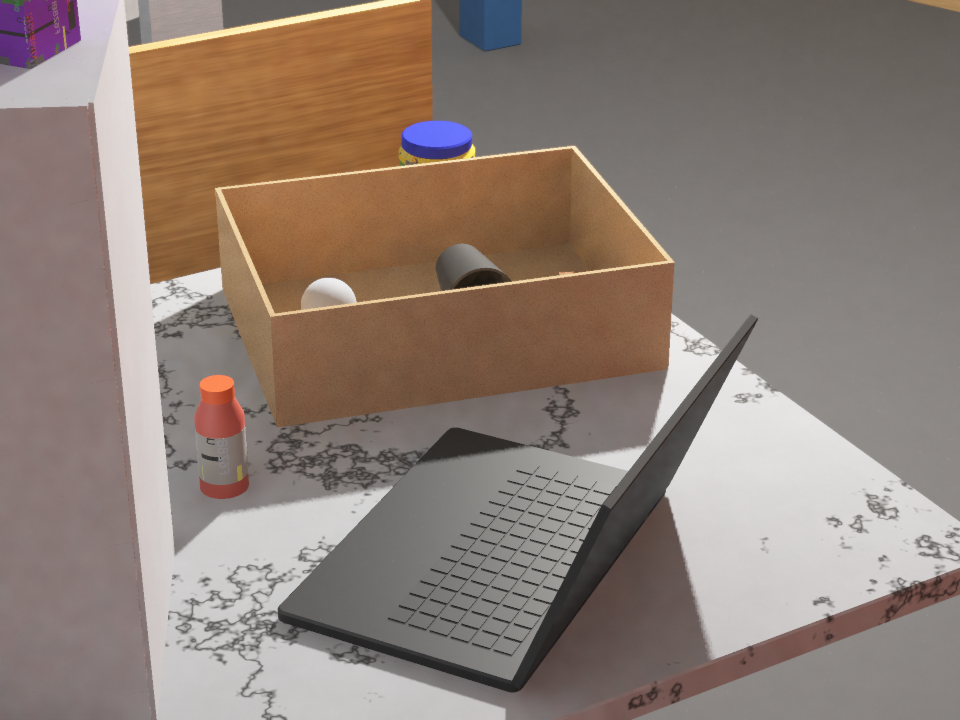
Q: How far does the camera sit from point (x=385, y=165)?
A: 2.49 metres
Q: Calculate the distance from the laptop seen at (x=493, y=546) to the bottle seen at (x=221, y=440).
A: 0.26 metres
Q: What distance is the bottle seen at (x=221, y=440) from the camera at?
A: 1.74 metres
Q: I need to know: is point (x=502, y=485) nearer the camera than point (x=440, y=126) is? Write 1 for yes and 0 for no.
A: 1
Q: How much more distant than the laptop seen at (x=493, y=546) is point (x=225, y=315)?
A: 0.39 metres
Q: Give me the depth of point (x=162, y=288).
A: 2.13 metres
